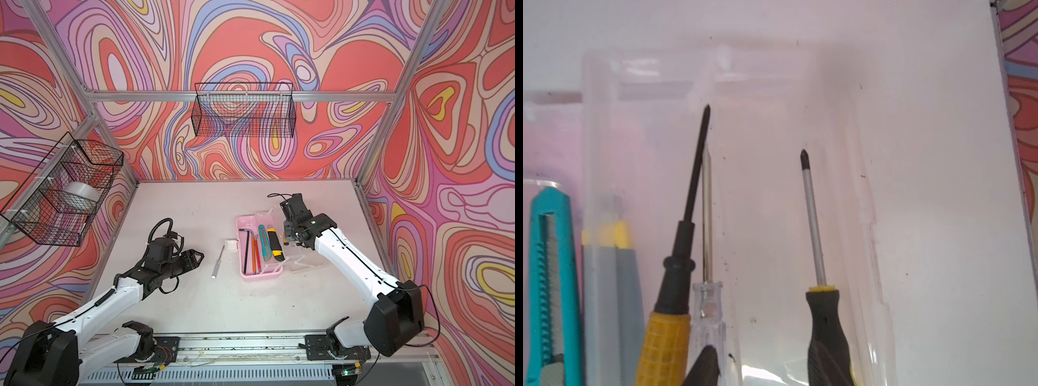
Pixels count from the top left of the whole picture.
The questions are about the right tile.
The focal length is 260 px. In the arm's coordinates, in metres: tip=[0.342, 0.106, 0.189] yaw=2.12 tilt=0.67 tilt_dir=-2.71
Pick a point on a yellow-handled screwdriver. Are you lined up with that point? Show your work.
Yellow-handled screwdriver: at (663, 341)
Going straight down, the gripper lands at: (740, 299)
Offset right in the image ≈ -0.040 m
Offset up in the image ≈ 0.000 m
Image right, in the arm's axes = (cos(yaw), sin(yaw)) = (cos(2.12), sin(2.12)) = (-0.522, 0.853)
Image up, in the arm's axes = (-sin(yaw), cos(yaw)) = (-0.853, -0.522)
Move = offset right * image right + offset up * image up = -0.040 * (-0.522, 0.853) + 0.000 * (-0.853, -0.522) = (0.021, -0.034) m
Goal = tip + move = (0.342, 0.106) + (0.021, -0.034) = (0.363, 0.072) m
Length of the move = sqrt(0.021^2 + (-0.034)^2) = 0.040 m
Lined up (within 0.02 m)? 0.040 >= 0.02, so no
